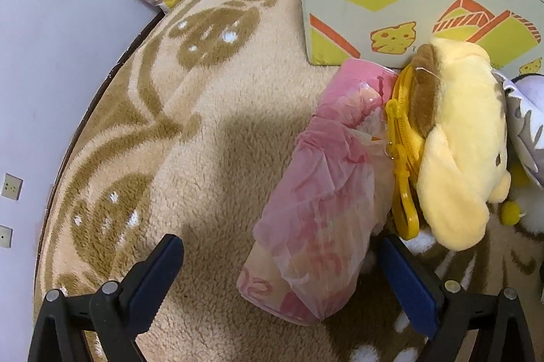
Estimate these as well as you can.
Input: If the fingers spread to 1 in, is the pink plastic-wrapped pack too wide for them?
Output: yes
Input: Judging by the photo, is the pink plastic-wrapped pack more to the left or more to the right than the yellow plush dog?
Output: left
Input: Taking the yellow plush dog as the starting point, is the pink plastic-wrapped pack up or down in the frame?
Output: down
